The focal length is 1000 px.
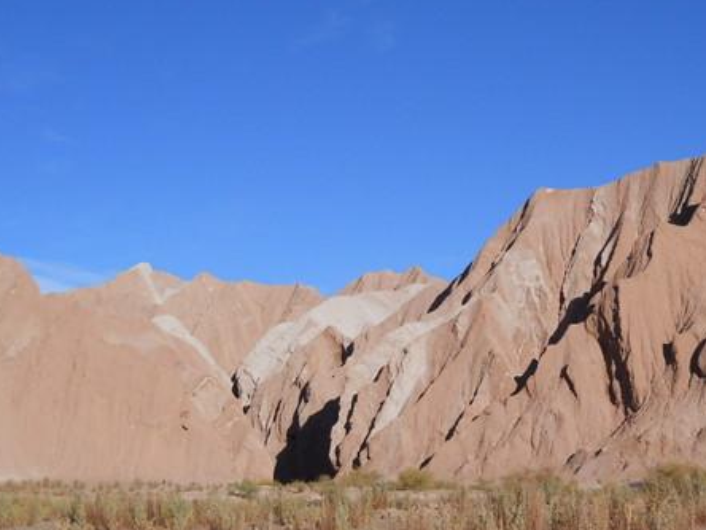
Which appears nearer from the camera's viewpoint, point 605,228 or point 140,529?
point 140,529

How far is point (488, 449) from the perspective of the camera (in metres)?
37.9

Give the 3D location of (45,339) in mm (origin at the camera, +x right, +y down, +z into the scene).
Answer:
(-13096, 3256, 44299)

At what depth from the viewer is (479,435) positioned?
39.0 m

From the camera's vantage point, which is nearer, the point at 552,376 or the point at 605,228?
the point at 552,376

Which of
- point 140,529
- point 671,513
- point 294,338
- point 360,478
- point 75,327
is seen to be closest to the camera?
point 671,513

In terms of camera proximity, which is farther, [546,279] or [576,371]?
[546,279]

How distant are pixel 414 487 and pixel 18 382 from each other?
19.1 metres

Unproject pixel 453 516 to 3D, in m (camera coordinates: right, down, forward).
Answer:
(1.46, 3.64, 14.29)

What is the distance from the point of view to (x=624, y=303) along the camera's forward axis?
37.7m

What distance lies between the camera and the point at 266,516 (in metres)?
16.1

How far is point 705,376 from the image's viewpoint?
34.1m

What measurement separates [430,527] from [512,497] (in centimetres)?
132

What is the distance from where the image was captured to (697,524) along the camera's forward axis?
49.8 ft

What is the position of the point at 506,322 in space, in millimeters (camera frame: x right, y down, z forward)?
(6955, 2594, 45069)

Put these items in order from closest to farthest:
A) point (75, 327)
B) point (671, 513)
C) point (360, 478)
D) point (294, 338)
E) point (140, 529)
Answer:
point (671, 513)
point (140, 529)
point (360, 478)
point (75, 327)
point (294, 338)

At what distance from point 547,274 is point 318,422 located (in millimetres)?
13875

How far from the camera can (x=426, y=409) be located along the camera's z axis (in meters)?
42.7

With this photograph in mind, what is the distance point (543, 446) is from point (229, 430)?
63.0 ft

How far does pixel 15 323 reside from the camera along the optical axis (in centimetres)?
4340

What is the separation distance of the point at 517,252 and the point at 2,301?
23322 millimetres

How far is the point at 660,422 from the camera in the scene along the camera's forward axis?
33.4 m

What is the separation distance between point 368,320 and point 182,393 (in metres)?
19.3
